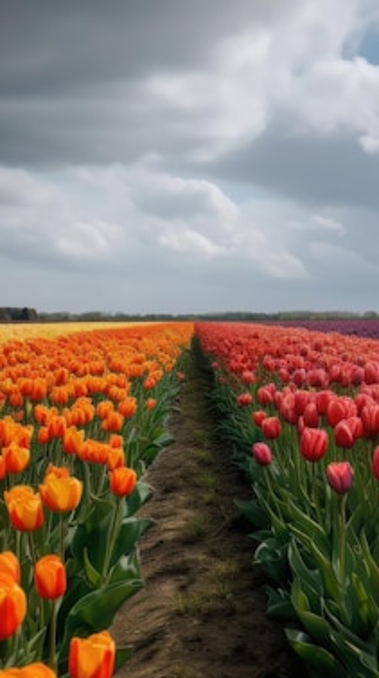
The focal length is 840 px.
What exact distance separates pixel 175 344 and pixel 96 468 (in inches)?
671

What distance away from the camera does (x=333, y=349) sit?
9.62 metres

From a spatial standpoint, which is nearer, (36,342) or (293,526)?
(293,526)

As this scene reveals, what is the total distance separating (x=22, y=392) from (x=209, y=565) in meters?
1.85

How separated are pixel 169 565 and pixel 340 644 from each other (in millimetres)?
2968

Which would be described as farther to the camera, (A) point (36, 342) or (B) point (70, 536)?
(A) point (36, 342)

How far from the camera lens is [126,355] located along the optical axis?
10388 mm

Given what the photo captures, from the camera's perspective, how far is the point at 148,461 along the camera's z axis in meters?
9.07

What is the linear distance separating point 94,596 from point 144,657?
887 mm

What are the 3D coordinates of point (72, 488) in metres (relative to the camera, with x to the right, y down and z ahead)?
(-0.42, 0.54, 3.05)

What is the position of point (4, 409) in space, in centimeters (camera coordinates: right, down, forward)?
(-172, 66, 785)

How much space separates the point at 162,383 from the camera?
1347cm

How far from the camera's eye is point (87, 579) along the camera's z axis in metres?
4.26

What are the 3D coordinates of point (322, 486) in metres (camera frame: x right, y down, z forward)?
(0.84, 0.94, 5.29)

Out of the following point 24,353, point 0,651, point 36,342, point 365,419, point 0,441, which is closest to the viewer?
point 0,651

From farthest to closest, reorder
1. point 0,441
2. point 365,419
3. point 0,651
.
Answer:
1. point 0,441
2. point 365,419
3. point 0,651

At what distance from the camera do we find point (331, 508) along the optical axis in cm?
474

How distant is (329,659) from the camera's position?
335 centimetres

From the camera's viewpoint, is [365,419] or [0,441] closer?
[365,419]

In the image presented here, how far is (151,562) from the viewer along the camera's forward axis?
6339 millimetres

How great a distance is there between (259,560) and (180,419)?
9.23 meters

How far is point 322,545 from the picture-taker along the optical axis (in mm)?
4206

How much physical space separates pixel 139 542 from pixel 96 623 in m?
3.10
